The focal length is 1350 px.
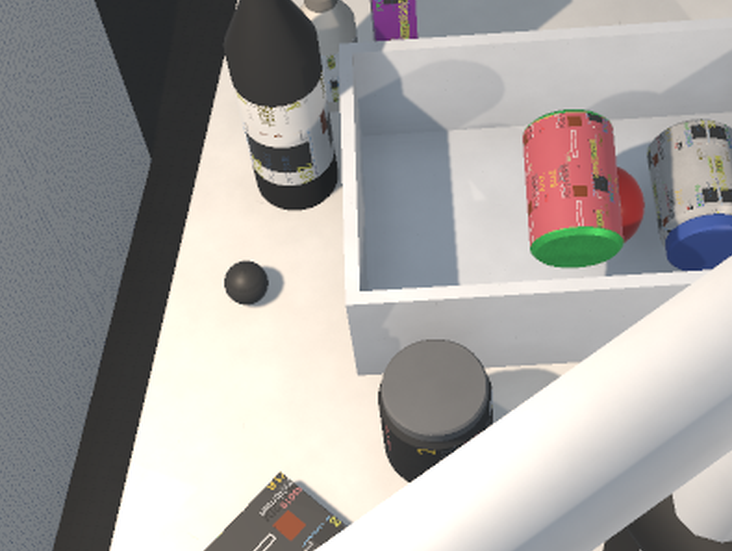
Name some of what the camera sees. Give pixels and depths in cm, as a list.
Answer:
- jar (432,405): 100.4 cm
- bottle (278,80): 107.7 cm
- can (571,190): 105.3 cm
- box (271,535): 104.3 cm

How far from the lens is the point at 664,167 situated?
45.19 inches

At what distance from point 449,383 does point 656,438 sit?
16.21 inches

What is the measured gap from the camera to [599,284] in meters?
1.031

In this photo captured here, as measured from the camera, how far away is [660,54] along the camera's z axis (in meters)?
1.179

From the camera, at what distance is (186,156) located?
2.089 meters

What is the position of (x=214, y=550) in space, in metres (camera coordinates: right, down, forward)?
(-0.118, 0.213, 1.040)

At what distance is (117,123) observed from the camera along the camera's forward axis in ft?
6.294

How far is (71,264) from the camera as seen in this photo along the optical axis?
1.770 m

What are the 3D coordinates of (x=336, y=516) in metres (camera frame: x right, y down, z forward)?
(-0.024, 0.194, 1.076)

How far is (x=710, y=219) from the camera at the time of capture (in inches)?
43.41

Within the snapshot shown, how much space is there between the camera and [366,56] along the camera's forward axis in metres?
1.171

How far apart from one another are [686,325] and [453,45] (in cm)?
58.8
